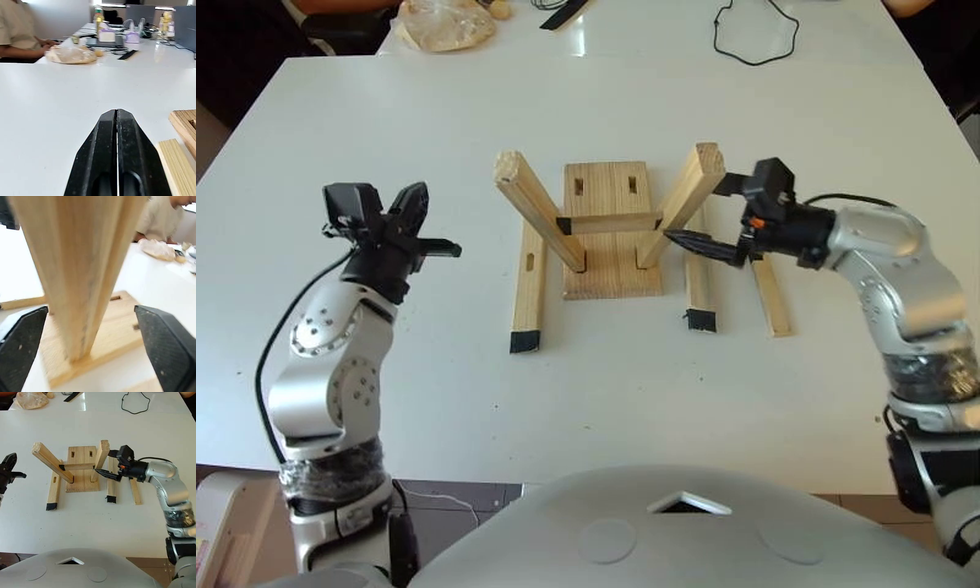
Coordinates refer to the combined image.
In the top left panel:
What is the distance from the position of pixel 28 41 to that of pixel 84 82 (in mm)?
814

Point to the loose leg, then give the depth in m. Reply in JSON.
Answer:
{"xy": [183, 170], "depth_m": 0.160}

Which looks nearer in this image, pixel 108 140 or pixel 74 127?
pixel 108 140

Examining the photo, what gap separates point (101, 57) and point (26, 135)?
1.636ft

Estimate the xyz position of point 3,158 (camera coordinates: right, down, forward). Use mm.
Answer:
(-143, 92, 215)

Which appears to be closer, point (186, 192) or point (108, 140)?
point (108, 140)

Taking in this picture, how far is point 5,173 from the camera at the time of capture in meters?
0.20

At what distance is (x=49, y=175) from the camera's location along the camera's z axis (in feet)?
0.62

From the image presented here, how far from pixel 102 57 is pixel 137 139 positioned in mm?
635

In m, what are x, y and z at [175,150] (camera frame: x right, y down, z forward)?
(0.117, 0.080, 0.186)

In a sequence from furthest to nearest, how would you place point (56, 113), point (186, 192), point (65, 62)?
point (65, 62), point (56, 113), point (186, 192)

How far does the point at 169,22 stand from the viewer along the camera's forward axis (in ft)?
3.15

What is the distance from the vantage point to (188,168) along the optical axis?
0.531 feet

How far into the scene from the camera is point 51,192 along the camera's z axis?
0.17 m

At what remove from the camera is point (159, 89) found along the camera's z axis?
1.271 ft

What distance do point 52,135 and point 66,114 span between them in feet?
0.19

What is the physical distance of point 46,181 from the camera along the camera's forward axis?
18.2 cm

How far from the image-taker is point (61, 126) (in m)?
0.27
